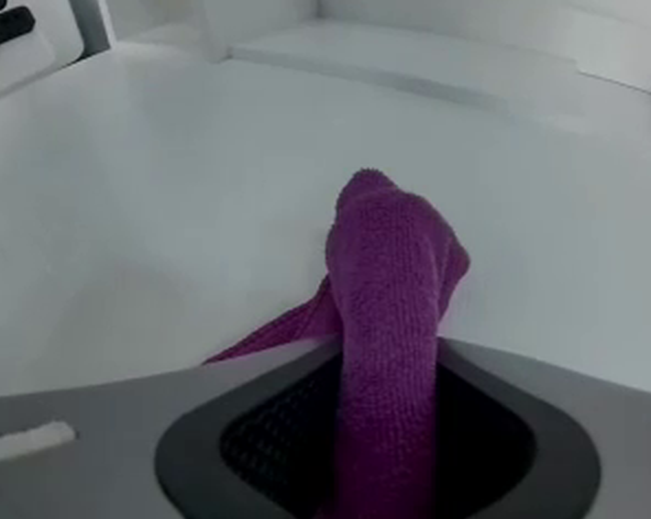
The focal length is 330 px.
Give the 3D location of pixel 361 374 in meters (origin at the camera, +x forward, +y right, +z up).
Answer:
(0.083, 0.008, -0.029)

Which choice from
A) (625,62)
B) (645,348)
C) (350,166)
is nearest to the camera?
(645,348)

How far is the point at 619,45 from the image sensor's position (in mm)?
246

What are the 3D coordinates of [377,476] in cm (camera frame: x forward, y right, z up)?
(7.8, 1.1, -5.4)

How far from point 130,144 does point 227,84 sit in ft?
0.40

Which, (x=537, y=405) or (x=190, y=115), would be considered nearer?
(x=537, y=405)

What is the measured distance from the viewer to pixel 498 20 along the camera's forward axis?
0.31m

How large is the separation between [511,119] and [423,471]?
25.9 cm

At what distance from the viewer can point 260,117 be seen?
25.7 centimetres

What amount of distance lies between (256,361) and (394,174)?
142mm

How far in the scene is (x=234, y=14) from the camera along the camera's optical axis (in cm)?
33.6

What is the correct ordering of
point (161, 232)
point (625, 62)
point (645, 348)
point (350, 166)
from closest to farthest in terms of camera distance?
point (645, 348) → point (161, 232) → point (350, 166) → point (625, 62)

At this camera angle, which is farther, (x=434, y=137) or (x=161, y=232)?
(x=434, y=137)

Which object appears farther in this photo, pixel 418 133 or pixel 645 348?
pixel 418 133

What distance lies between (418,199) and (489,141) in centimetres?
16.3

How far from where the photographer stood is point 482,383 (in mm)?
73

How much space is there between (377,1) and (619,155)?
39.6cm

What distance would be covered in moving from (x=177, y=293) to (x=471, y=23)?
17.79 inches

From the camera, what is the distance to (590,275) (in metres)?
0.13

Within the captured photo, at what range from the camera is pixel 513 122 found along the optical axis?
0.23m

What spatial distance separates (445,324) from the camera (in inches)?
5.23

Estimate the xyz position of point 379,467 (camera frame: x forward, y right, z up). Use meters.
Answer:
(0.079, 0.011, -0.052)

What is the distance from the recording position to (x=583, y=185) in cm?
17.2
